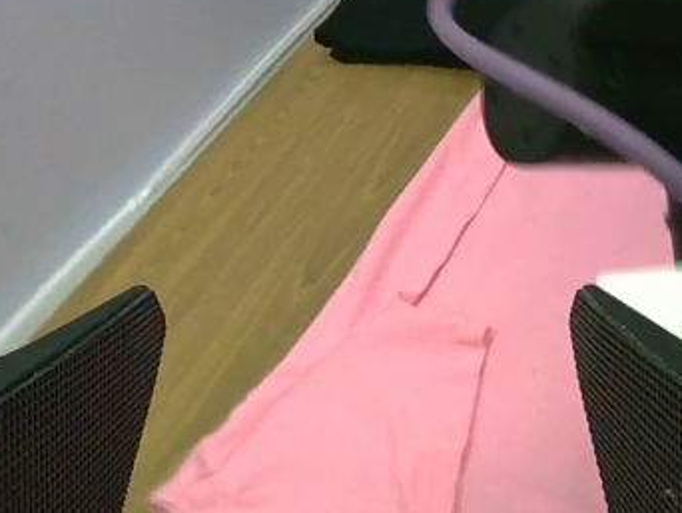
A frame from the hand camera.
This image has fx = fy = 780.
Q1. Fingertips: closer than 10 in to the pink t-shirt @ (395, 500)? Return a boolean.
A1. False

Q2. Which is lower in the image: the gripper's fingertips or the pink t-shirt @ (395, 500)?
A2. The pink t-shirt @ (395, 500)

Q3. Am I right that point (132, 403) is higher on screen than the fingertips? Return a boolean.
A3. False

